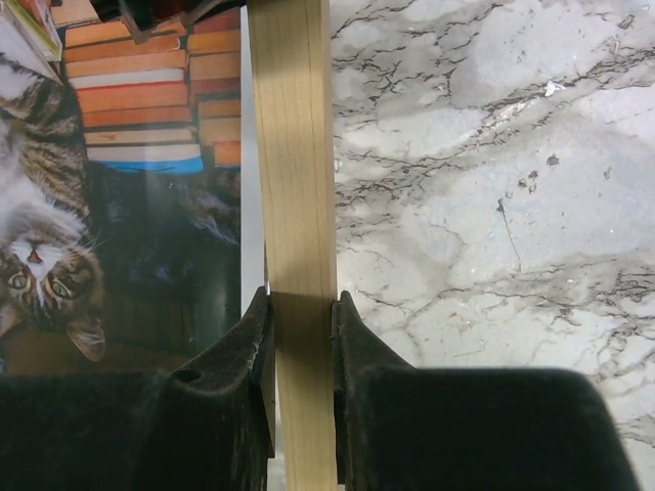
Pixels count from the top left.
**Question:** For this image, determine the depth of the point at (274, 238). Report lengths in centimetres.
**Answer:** 12.5

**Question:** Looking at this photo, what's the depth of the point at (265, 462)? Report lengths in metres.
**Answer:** 0.077

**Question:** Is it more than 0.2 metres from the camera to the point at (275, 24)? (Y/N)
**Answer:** N

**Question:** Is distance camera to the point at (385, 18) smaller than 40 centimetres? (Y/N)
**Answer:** Y

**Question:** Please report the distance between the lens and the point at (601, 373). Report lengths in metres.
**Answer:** 0.234

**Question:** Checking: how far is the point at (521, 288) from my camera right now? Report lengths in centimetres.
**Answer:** 23.3

